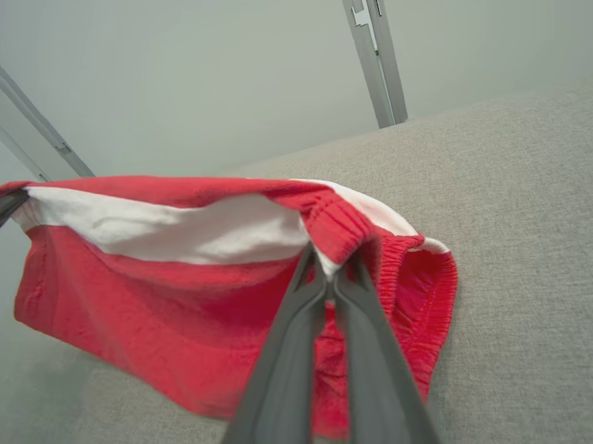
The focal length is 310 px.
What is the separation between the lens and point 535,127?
27.0 centimetres

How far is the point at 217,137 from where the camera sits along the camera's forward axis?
2.844 feet

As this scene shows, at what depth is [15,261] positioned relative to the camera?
87.0cm

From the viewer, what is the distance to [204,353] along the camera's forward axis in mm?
190

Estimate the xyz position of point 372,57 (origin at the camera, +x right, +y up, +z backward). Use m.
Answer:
(0.165, 0.359, -0.647)

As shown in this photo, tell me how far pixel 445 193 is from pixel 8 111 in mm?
1235

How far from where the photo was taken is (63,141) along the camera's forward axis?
3.368 feet

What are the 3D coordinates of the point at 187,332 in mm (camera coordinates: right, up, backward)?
(-68, -70, -195)

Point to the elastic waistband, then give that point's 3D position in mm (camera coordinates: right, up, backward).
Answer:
(332, 222), at (11, 0, -91)

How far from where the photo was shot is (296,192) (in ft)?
0.340

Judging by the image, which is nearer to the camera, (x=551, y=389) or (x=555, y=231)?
(x=551, y=389)

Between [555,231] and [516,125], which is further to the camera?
[516,125]

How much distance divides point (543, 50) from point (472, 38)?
0.457ft

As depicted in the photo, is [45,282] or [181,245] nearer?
[181,245]

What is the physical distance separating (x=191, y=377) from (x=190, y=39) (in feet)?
2.513

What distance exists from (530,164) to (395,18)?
0.517 metres

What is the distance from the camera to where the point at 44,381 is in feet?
0.987

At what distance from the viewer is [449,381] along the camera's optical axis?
148mm
